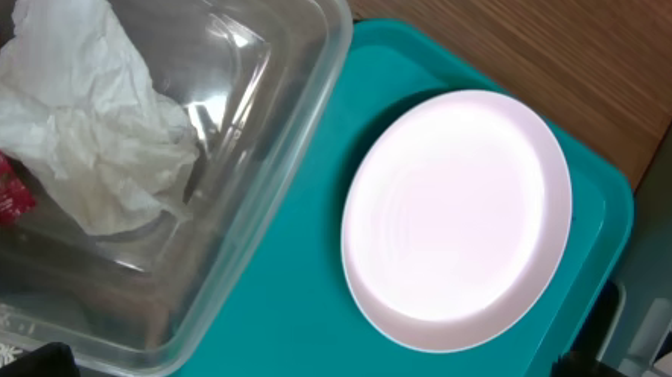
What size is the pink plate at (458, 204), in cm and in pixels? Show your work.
Real size ≈ 18.5 cm
Opposite edges: (456, 93), (456, 350)
Apparent size = 350 - 93 = 257 px
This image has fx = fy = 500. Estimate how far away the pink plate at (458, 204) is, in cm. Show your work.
Depth = focal length × real size / apparent size = 500 × 18.5 / 257 = 36.0 cm
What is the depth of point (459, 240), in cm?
36.4
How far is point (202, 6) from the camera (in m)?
0.28
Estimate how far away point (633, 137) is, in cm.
41.1
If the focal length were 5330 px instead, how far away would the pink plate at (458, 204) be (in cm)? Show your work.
Depth = focal length × real size / apparent size = 5330 × 18.5 / 257 = 383.7 cm
